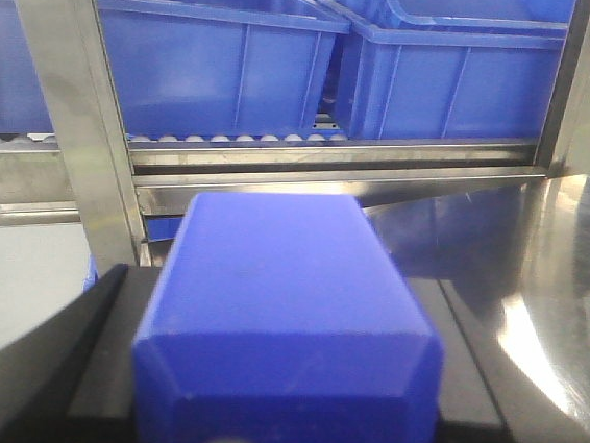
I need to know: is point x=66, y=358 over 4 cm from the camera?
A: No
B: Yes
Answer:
B
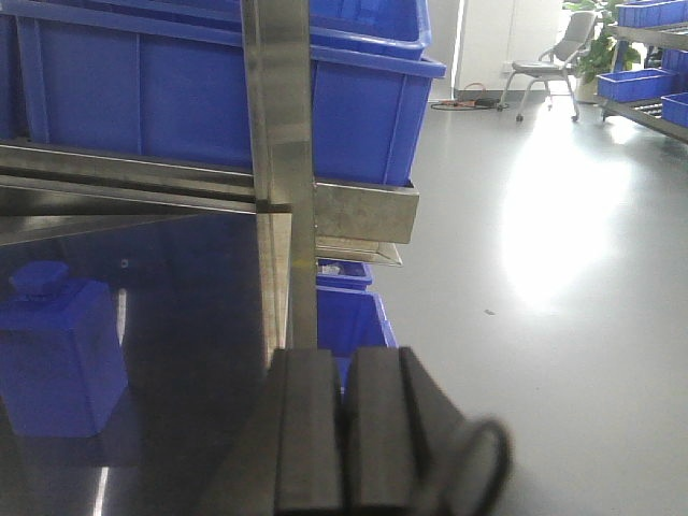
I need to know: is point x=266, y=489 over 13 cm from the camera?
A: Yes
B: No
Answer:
B
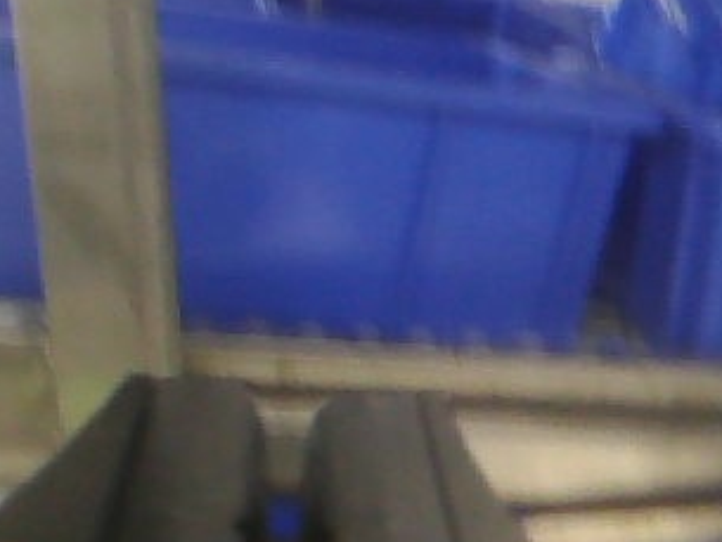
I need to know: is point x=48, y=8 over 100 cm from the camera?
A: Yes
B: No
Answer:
B
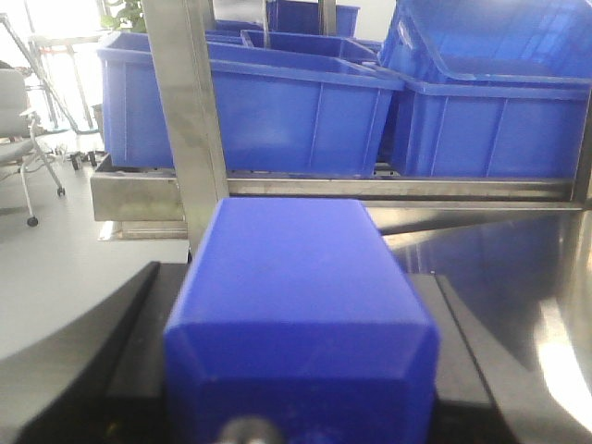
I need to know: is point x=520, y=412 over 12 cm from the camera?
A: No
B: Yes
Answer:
A
